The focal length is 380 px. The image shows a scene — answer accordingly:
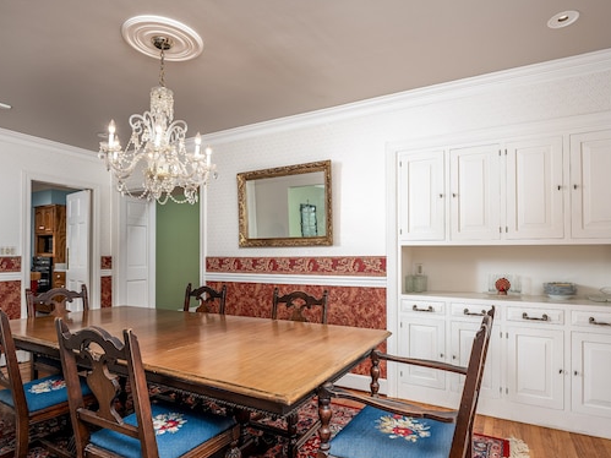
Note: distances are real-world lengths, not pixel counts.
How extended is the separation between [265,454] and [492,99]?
9.61ft

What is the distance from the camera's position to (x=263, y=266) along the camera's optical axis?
3899mm

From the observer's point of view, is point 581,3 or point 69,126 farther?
point 69,126

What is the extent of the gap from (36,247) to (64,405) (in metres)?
6.45

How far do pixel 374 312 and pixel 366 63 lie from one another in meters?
1.98

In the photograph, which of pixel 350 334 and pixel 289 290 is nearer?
pixel 350 334

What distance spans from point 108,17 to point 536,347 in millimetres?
3381

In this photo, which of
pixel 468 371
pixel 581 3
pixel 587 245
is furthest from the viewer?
pixel 587 245

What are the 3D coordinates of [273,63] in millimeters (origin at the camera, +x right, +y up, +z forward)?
(-219, 1149, 2653)

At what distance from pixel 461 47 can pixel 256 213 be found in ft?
7.77

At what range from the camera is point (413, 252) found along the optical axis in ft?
11.2

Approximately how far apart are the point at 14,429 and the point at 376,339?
2.54m

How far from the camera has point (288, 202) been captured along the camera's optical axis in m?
3.74

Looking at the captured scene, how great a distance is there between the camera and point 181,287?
19.7 feet

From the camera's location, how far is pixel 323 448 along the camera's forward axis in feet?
4.85

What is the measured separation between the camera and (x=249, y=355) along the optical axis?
1.71 m

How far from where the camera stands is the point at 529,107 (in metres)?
2.73

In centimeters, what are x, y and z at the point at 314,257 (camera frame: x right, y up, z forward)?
(8, -28, 360)

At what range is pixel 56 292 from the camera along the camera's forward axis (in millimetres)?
2946

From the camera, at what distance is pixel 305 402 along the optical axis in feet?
4.69

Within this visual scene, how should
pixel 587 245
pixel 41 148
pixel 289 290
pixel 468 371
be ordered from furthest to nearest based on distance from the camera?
pixel 41 148
pixel 289 290
pixel 587 245
pixel 468 371

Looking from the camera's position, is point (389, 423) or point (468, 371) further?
point (389, 423)

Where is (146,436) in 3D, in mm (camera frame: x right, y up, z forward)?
(-575, -751, 1355)
